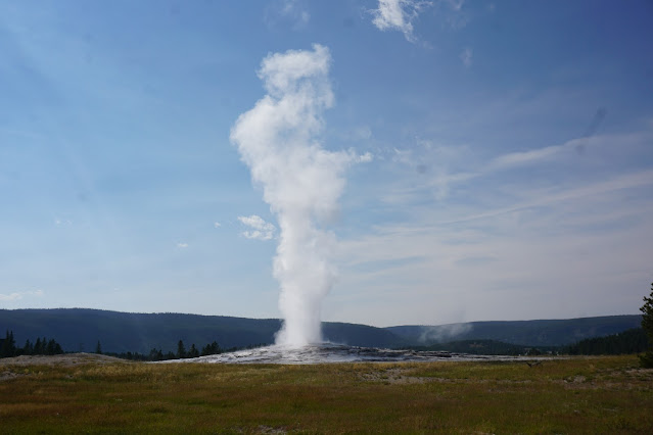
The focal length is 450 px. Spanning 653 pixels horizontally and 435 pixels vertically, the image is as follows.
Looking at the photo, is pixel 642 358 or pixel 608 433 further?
pixel 642 358

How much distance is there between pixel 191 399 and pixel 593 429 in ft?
84.9

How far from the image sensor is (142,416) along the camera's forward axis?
2539 centimetres

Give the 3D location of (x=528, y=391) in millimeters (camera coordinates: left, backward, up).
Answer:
(-15205, -33719, -13093)

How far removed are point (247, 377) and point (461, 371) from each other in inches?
1035

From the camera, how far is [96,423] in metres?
23.3

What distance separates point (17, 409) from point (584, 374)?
1890 inches

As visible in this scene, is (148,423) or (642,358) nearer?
(148,423)

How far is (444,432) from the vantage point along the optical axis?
19688 mm

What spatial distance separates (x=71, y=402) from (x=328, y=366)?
135 feet

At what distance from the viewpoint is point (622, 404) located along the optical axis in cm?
2575

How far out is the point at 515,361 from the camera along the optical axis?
77.5 m

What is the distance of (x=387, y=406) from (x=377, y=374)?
2881 cm

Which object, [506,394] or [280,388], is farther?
[280,388]

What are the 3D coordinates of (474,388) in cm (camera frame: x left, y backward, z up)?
(-1230, -3725, -1421)

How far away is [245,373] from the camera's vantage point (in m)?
57.2

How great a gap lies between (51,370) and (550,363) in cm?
6876

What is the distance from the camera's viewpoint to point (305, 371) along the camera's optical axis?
196 ft

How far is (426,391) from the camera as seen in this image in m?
36.2

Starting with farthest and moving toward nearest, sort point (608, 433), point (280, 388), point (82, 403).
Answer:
point (280, 388) → point (82, 403) → point (608, 433)

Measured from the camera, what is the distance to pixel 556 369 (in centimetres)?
5194

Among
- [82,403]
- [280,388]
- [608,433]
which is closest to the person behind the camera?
[608,433]

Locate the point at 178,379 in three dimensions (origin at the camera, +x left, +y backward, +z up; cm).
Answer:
(1730, -5238, -1891)
